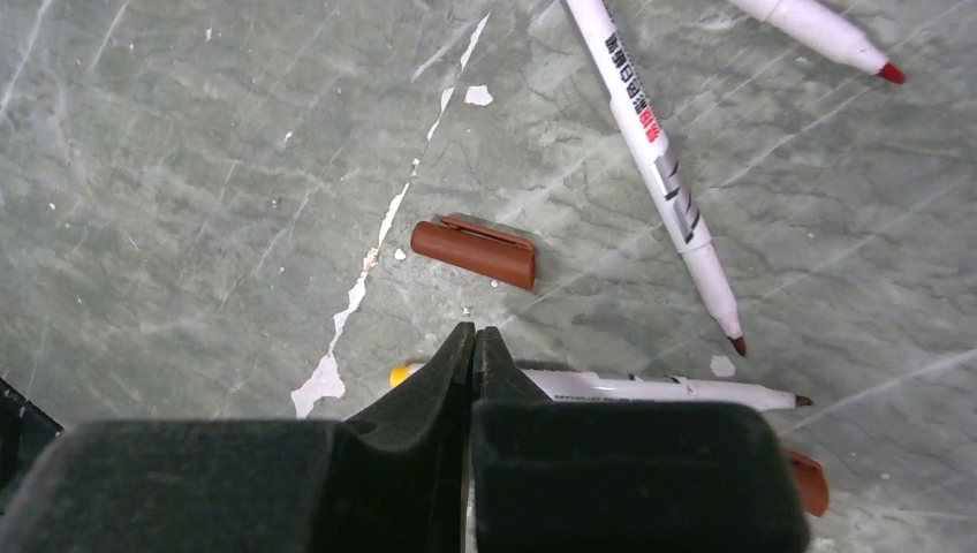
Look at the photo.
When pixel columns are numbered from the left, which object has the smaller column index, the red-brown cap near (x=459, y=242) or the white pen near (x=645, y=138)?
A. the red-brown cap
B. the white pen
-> A. the red-brown cap
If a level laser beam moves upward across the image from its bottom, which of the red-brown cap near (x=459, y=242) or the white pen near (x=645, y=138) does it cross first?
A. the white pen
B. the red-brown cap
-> B. the red-brown cap
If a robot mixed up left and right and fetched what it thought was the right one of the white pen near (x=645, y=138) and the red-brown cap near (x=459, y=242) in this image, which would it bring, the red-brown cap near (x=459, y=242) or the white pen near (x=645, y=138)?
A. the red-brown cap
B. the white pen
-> A. the red-brown cap
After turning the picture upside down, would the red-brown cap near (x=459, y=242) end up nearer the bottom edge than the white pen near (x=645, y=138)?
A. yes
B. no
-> B. no
